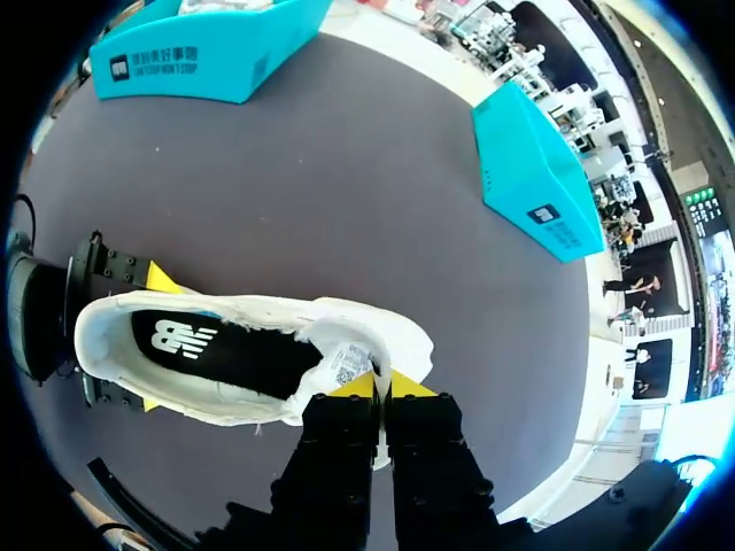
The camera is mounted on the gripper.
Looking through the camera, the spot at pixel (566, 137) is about 391.9 centimeters away.
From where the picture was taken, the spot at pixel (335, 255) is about 24.6 centimeters away.
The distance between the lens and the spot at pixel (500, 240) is 38.8 centimeters.
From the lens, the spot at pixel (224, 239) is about 19.4 centimeters away.
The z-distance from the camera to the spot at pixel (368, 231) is 26.9 centimeters.
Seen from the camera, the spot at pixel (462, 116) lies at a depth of 42.5 centimeters.
